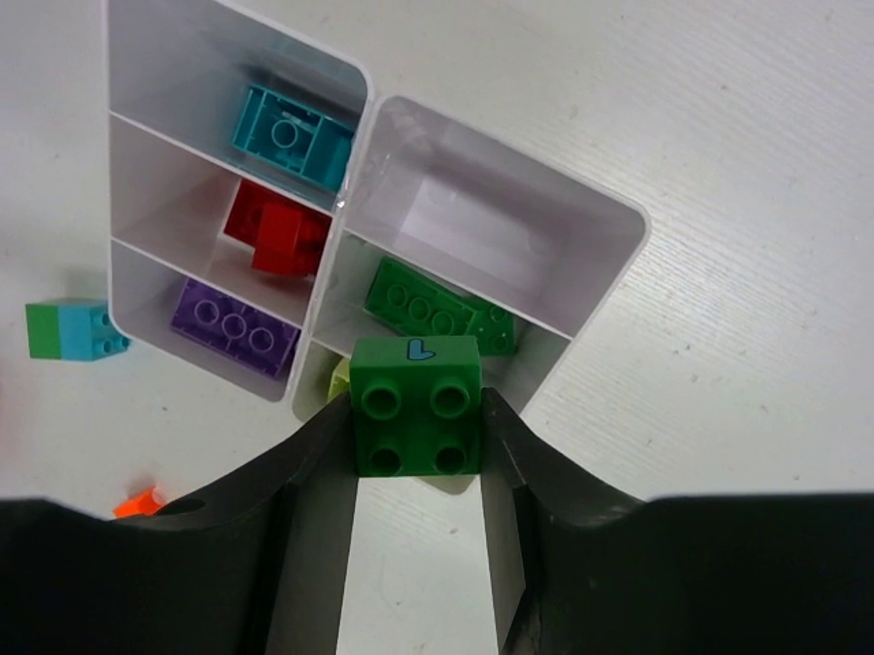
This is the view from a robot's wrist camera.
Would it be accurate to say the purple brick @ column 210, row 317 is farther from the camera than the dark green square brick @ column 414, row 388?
yes
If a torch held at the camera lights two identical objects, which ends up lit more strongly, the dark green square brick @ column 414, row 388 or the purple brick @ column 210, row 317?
the dark green square brick
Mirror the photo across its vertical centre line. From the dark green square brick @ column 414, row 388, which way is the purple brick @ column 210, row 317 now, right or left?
right
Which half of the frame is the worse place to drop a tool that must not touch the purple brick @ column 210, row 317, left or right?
left
